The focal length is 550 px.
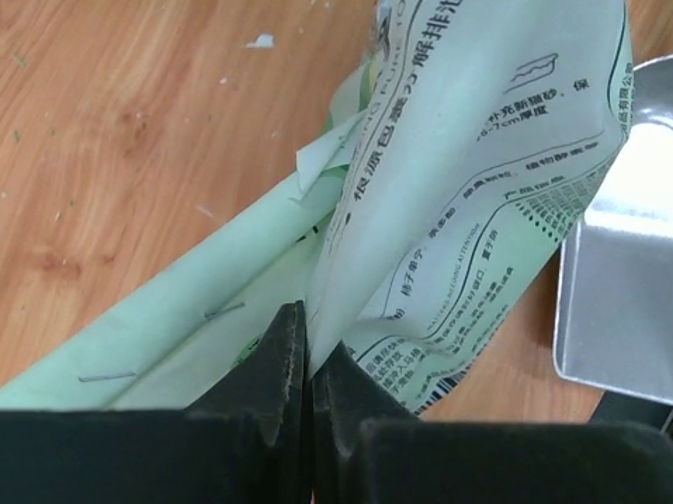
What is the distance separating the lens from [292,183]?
0.16m

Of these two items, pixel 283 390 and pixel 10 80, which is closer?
pixel 283 390

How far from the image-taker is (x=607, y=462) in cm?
3.3

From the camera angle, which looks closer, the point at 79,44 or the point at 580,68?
the point at 580,68

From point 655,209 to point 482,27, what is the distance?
0.19 m

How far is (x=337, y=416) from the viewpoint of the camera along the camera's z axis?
77mm

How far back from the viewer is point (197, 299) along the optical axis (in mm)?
142

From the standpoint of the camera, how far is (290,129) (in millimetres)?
282

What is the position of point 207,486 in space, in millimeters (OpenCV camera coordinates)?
(-8, 14, 31)

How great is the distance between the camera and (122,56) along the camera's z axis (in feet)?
0.97

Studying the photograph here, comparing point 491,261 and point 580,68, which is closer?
point 580,68

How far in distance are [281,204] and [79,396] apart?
73 mm

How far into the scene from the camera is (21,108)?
0.999ft

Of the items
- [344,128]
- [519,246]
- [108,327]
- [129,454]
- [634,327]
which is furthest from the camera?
[634,327]

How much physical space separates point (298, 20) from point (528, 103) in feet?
0.60

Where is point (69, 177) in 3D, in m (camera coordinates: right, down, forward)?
(-0.150, -0.042, 0.301)

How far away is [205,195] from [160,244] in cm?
3.7

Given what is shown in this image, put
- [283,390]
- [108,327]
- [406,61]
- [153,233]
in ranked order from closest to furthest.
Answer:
[283,390] → [406,61] → [108,327] → [153,233]

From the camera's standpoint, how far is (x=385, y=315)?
15.6cm

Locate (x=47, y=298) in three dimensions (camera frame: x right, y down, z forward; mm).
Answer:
(-165, 26, 304)

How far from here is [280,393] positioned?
0.283 feet

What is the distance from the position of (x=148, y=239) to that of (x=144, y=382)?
0.574 ft

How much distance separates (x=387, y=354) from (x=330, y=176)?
59mm
